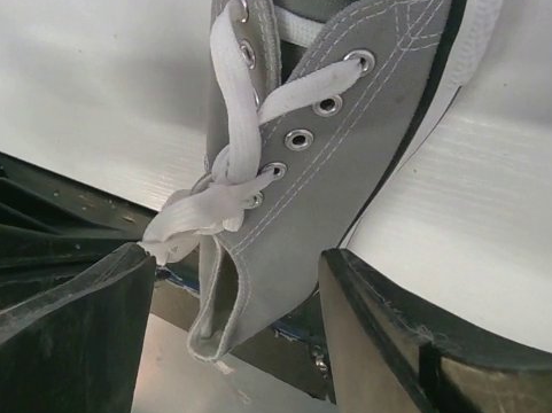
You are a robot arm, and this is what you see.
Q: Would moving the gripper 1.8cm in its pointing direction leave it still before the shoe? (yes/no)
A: Yes
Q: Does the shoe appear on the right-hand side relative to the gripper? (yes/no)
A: Yes
